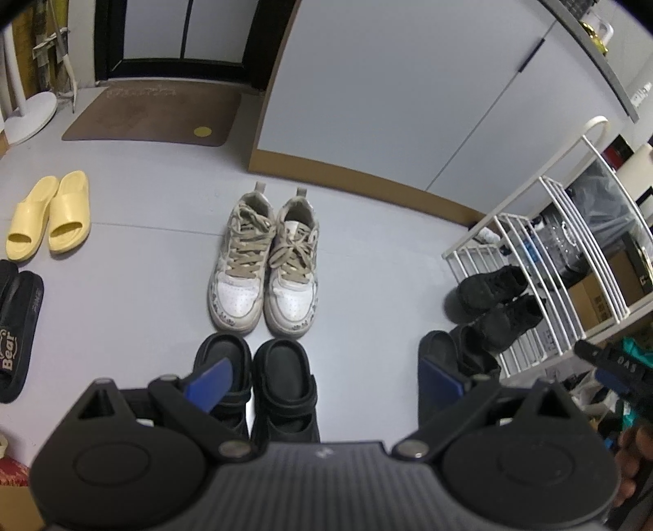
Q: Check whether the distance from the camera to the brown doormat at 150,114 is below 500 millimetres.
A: no
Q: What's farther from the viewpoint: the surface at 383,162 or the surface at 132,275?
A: the surface at 383,162
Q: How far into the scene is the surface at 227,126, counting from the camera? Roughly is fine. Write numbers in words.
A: eight hundred two millimetres
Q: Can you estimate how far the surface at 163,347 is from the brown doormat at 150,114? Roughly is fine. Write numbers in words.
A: seven hundred fifty-eight millimetres
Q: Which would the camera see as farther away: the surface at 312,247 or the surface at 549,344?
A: the surface at 549,344
